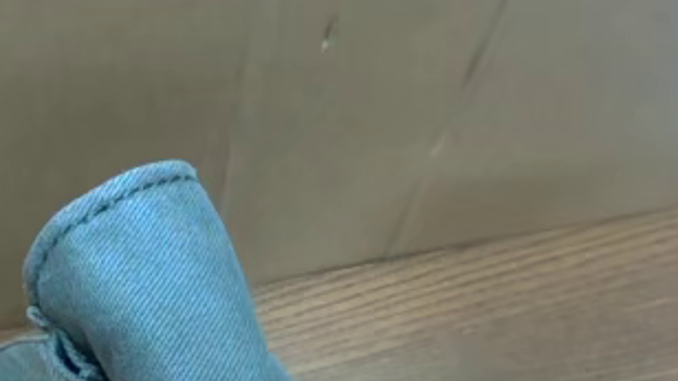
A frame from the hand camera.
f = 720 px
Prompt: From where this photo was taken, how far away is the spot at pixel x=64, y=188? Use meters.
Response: I'd estimate 0.371 m.

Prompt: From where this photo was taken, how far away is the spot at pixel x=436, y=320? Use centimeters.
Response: Roughly 55.2 cm from the viewpoint.

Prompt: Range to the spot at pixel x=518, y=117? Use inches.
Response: It's roughly 18.8 in from the lens.

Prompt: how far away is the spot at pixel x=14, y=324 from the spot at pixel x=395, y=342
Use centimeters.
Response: Roughly 27.2 cm.

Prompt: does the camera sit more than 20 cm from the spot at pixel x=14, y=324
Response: Yes

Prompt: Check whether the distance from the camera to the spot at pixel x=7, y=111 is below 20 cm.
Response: No

